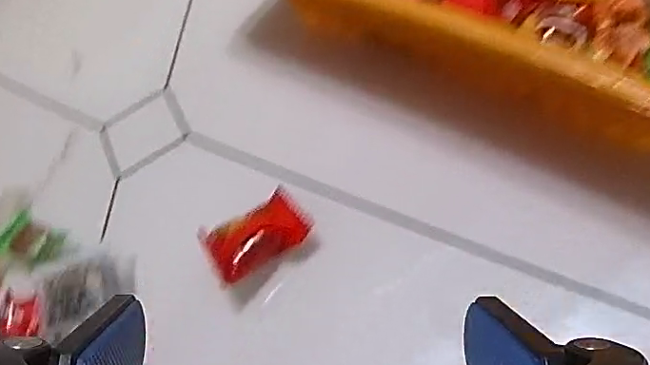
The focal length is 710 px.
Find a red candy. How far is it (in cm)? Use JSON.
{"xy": [256, 238], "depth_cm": 30.4}
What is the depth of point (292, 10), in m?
0.422
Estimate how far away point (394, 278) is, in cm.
29.3
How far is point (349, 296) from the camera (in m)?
0.294
